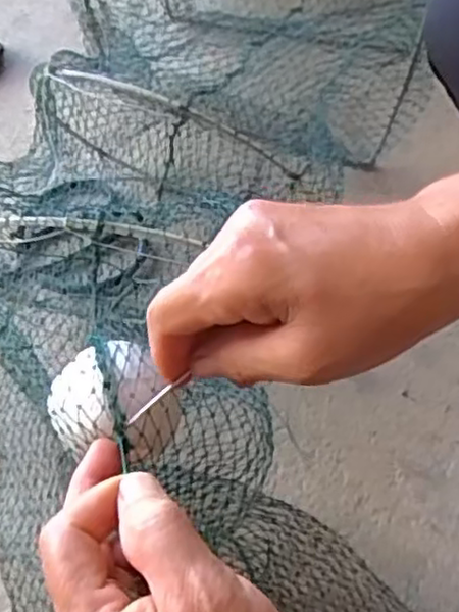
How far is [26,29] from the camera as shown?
2.405ft

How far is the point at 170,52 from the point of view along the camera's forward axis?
1.697 feet

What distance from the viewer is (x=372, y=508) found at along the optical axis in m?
0.473

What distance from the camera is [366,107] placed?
0.569 meters

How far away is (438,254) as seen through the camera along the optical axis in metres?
0.242

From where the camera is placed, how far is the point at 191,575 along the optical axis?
21.3cm

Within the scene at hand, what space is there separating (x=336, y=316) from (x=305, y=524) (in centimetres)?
23.2

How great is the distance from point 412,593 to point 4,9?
693 millimetres

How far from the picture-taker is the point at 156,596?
21.5 cm

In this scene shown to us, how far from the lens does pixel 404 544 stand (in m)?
0.460

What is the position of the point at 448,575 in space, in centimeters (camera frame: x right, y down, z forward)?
(13.8, 17.4, 44.8)

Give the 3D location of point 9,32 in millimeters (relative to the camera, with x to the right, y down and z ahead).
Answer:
(-234, -287, 733)

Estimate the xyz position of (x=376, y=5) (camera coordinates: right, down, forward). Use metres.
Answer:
(0.094, -0.195, 0.476)

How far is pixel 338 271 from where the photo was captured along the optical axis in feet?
0.790
